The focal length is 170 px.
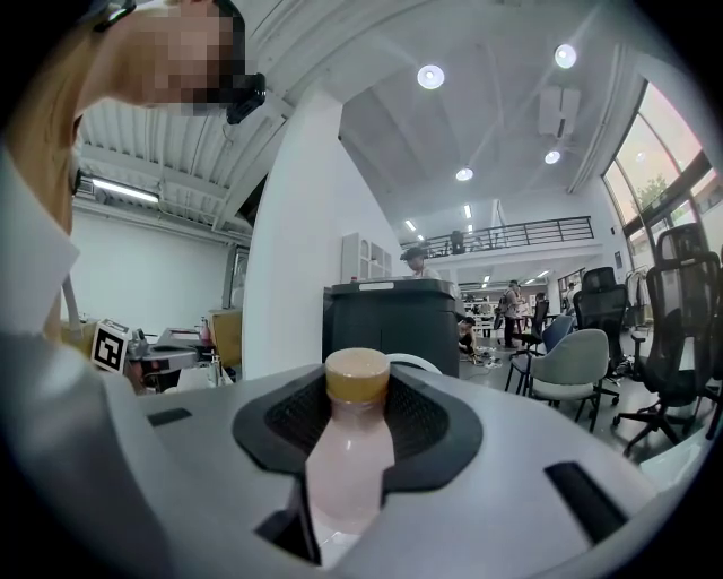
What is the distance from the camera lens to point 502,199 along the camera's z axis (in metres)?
4.137

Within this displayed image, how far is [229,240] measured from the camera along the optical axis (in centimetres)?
299.2

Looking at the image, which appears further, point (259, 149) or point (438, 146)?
point (438, 146)

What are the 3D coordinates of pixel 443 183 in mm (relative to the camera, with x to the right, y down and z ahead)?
(2492, -3060, 4490)

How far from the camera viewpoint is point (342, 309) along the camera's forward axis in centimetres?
71.9

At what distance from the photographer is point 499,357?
250.9 cm

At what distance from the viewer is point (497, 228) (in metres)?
4.240

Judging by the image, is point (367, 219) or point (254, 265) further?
point (367, 219)

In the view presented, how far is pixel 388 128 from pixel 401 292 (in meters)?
4.490

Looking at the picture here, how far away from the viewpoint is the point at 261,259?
1.905 feet

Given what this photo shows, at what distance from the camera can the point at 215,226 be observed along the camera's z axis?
253.8cm

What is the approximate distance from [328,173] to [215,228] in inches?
130.23

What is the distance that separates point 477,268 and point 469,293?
853mm

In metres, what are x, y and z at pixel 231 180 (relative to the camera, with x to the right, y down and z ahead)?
(-1.856, -1.462, 1.833)

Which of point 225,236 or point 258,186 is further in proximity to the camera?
point 225,236

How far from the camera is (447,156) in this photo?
3605 millimetres

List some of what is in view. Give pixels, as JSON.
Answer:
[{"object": "tan-capped pink bottle", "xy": [349, 446]}]

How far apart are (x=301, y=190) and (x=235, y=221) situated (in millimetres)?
2818
